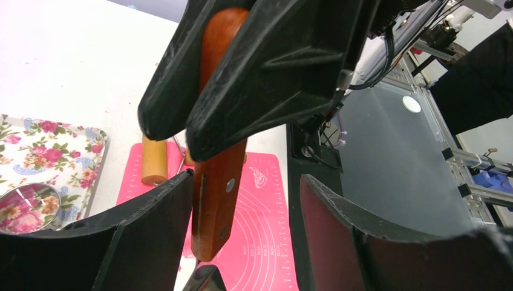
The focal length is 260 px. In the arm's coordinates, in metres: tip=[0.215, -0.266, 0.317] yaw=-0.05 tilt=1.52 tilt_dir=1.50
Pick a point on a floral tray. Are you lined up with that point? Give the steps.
Floral tray: pixel (52, 151)
Going straight down, the gripper lands at: (245, 178)
Offset right in the picture ≈ -0.236 m
Offset up in the picture ≈ 0.162 m
Picture right, in the arm's axes = (cos(yaw), sin(yaw)) = (cos(-0.05), sin(-0.05)) = (0.999, -0.050)
Picture up, in the arm's axes = (-sin(yaw), cos(yaw)) = (0.050, 0.999)
Move = offset right · picture right + offset up · picture up = -0.236 · (0.999, -0.050) + 0.162 · (0.050, 0.999) = (-0.228, 0.174) m
New position = tip + move = (0.215, -0.266) + (-0.228, 0.174) = (-0.013, -0.092) m
Length of the move = √((-0.228)² + 0.174²) = 0.287 m
Lined up (within 0.02 m)? 0.287 ≥ 0.02, so no
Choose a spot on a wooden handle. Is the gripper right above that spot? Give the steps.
Wooden handle: pixel (218, 172)
Going straight down, the gripper lands at: (245, 178)
Offset right in the picture ≈ -0.021 m
Offset up in the picture ≈ -0.019 m, after correcting for the viewing angle (in raw pixels, the point is above the landing spot)
Picture right, in the arm's axes = (cos(yaw), sin(yaw)) = (cos(-0.05), sin(-0.05)) = (0.999, -0.050)
Picture up, in the arm's axes = (-sin(yaw), cos(yaw)) = (0.050, 0.999)
Move = offset right · picture right + offset up · picture up = -0.021 · (0.999, -0.050) + (-0.019) · (0.050, 0.999) = (-0.022, -0.018) m
New position = tip + move = (0.215, -0.266) + (-0.022, -0.018) = (0.193, -0.284) m
Length of the move = √((-0.022)² + (-0.018)²) = 0.028 m
Lined up (within 0.02 m)? 0.028 ≥ 0.02, so no
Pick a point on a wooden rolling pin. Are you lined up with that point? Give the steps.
Wooden rolling pin: pixel (153, 160)
Going straight down, the gripper lands at: (245, 178)
Offset right in the picture ≈ -0.080 m
Offset up in the picture ≈ 0.159 m
Picture right, in the arm's axes = (cos(yaw), sin(yaw)) = (cos(-0.05), sin(-0.05)) = (0.999, -0.050)
Picture up, in the arm's axes = (-sin(yaw), cos(yaw)) = (0.050, 0.999)
Move = offset right · picture right + offset up · picture up = -0.080 · (0.999, -0.050) + 0.159 · (0.050, 0.999) = (-0.072, 0.163) m
New position = tip + move = (0.215, -0.266) + (-0.072, 0.163) = (0.143, -0.103) m
Length of the move = √((-0.072)² + 0.163²) = 0.178 m
Lined up (within 0.02 m)? 0.178 ≥ 0.02, so no
